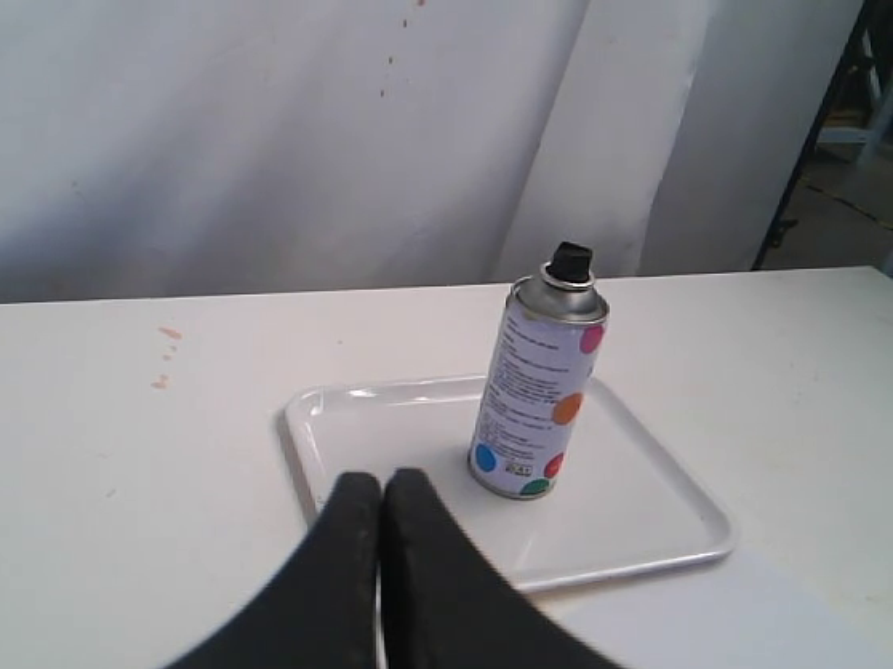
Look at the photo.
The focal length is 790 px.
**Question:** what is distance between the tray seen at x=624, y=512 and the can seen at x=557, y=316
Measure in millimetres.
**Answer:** Roughly 170 millimetres

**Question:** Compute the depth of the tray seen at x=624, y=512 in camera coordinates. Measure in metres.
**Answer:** Roughly 0.542 metres

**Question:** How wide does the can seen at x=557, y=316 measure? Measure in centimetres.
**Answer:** Roughly 5.9 centimetres

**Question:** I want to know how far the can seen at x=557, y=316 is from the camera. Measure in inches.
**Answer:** Roughly 18.0 inches

